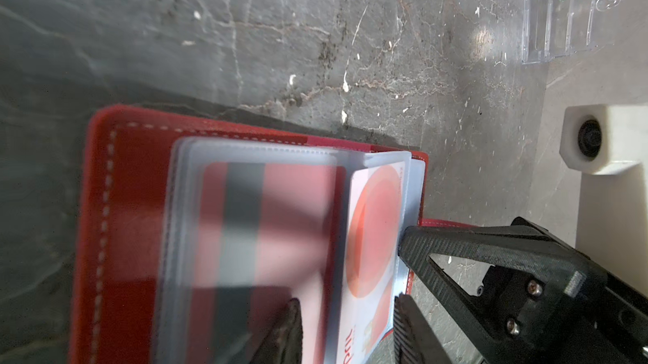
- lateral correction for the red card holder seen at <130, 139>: left
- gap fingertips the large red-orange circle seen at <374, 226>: 39 mm
